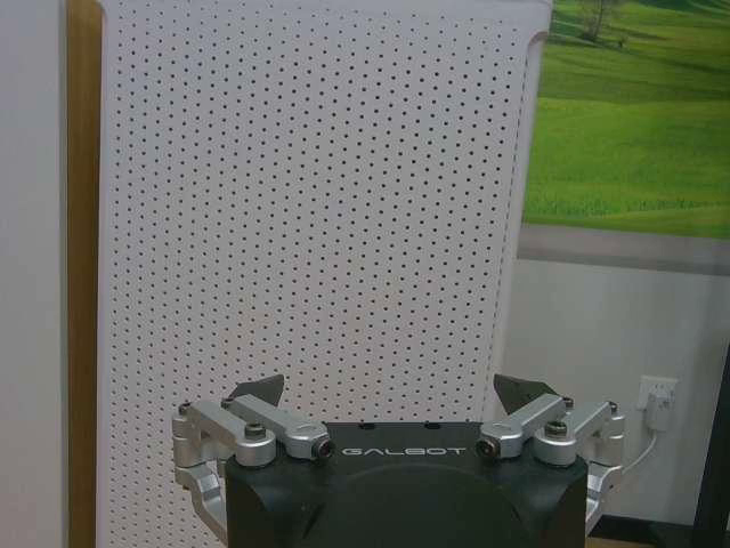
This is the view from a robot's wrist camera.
[request] Range to the spot at (124, 454)?
[reply] 61.6 centimetres
[request] Range to the spot at (650, 131)?
[reply] 100.2 centimetres
[request] Range to the spot at (639, 514)?
[reply] 110.8 centimetres
[request] Range to the spot at (107, 112)?
[reply] 55.6 centimetres
